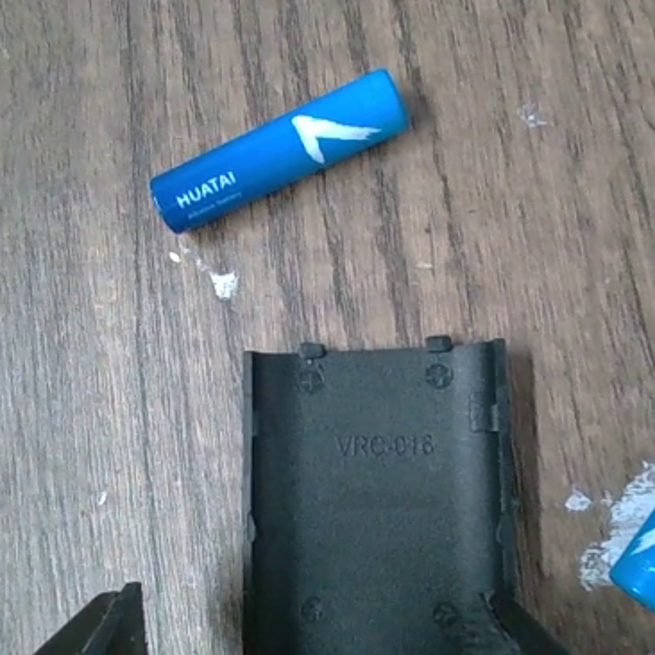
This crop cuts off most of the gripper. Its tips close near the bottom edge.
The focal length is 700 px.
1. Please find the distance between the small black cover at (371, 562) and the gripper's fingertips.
1.4 cm
